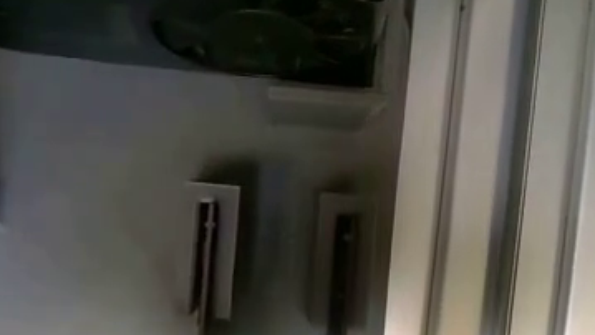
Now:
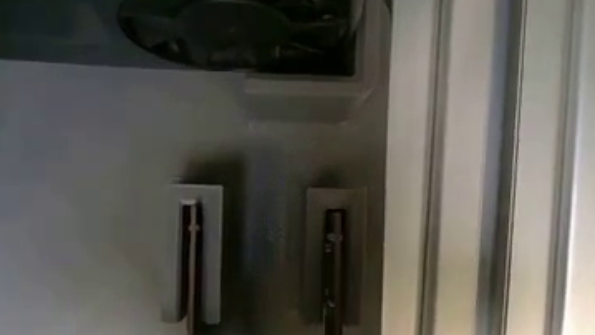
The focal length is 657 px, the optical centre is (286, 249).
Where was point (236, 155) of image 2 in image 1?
[252, 158]
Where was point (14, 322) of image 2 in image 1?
[29, 307]
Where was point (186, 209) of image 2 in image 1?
[204, 207]
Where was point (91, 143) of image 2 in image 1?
[114, 138]
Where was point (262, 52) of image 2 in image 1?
[285, 59]
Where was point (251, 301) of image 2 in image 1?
[260, 298]
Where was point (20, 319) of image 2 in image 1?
[36, 304]
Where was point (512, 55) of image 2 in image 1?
[526, 73]
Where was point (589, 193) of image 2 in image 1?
[594, 211]
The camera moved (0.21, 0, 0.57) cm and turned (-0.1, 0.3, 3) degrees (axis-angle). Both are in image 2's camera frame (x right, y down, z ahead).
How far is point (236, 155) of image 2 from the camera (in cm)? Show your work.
Same point in image 1: (252, 158)
Lens distortion: small
With the camera's turn undone = (252, 158) rotated by (0.1, -0.3, -3) degrees = (244, 159)
Parallax in x = 244 - 236 = 8 px, too small to triangulate
Estimated depth ~ 18.5 cm
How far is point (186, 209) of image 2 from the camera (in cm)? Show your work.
Same point in image 1: (204, 207)
Lens distortion: small
With the camera's turn undone = (204, 207) rotated by (0.1, -0.3, -3) degrees = (198, 210)
Parallax in x = 198 - 186 = 12 px
Pixels from centre = 198 - 286 = -88 px
Depth = (focal length * move right - pixels from centre * move ahead) / parallax = (657 * 0.21 - (-88) * 0.57) / 12 = (137.97 - (-50.16)) / 12 = 188.13 / 12 = 15.7 cm
